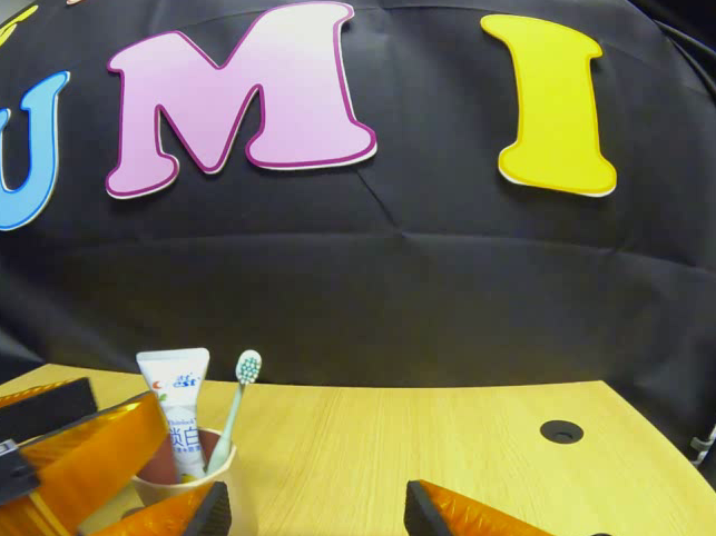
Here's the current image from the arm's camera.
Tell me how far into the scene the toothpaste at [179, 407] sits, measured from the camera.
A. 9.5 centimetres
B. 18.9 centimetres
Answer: B
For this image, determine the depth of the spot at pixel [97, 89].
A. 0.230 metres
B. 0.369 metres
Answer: B
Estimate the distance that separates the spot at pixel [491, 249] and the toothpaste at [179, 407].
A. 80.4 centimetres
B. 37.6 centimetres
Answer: B
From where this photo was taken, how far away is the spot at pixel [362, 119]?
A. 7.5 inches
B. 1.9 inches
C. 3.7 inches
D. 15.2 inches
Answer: D
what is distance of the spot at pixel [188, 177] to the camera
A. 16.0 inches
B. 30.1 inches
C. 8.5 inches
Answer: A
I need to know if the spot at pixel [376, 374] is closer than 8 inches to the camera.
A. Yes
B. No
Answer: B
